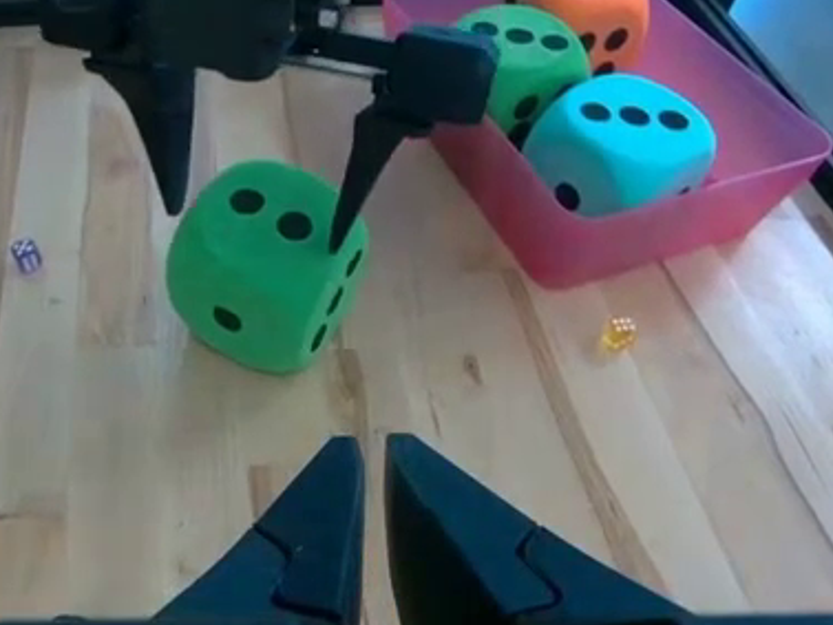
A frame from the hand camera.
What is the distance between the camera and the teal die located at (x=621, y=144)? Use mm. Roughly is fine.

383mm.

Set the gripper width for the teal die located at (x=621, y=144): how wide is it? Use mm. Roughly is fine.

94mm.

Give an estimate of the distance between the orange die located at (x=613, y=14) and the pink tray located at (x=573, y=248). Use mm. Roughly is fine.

182mm.

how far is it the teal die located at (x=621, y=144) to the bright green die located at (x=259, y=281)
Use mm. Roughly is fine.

211mm.

